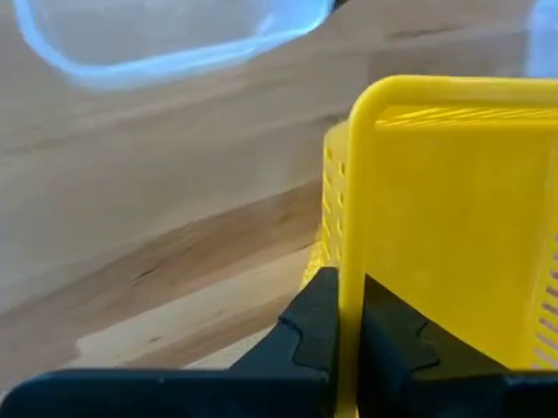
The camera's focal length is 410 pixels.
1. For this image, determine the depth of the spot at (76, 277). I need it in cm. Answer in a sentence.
The camera sees the spot at (76, 277) at a depth of 24.7 centimeters.
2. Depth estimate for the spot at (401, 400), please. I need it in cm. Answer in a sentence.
In camera coordinates, the spot at (401, 400) has a depth of 6.1 centimeters.
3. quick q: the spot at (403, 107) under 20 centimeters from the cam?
Yep
